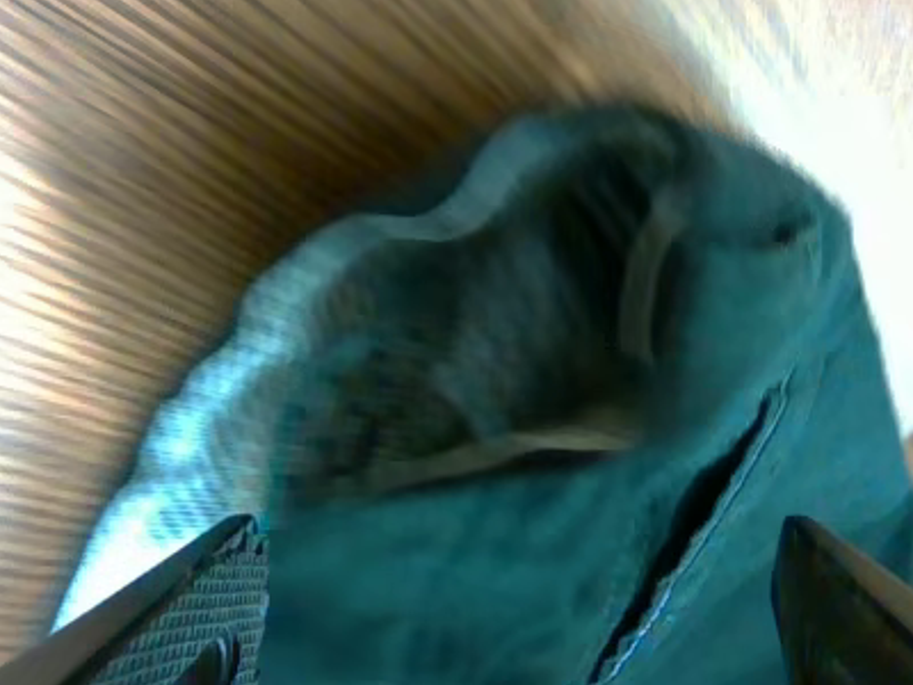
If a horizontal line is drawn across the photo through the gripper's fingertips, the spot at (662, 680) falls below it.
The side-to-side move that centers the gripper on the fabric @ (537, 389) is 0.1 in right.
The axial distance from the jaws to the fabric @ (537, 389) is 1.2 in.
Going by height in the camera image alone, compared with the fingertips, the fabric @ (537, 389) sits higher.
